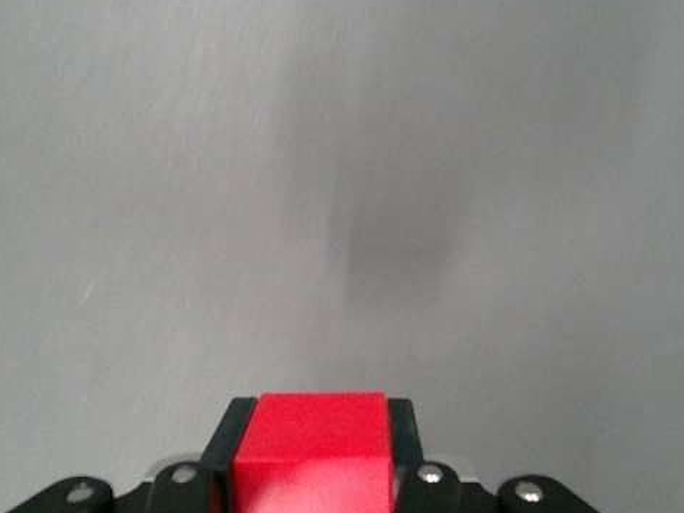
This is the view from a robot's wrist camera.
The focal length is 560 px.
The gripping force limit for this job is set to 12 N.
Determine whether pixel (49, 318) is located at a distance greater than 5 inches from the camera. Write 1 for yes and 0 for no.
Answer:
1
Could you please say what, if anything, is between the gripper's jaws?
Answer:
A red block
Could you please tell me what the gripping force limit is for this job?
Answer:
The gripping force limit for this job is 12 N.
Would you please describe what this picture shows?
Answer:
A red block sits between the black jaws of a gripper at the bottom of the view, in front of a plain grey surface with soft shadows.
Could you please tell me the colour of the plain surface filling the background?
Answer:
Grey
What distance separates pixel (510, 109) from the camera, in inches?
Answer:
9.1
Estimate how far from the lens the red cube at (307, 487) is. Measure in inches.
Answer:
4.8
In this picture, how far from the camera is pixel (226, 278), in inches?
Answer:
9.3
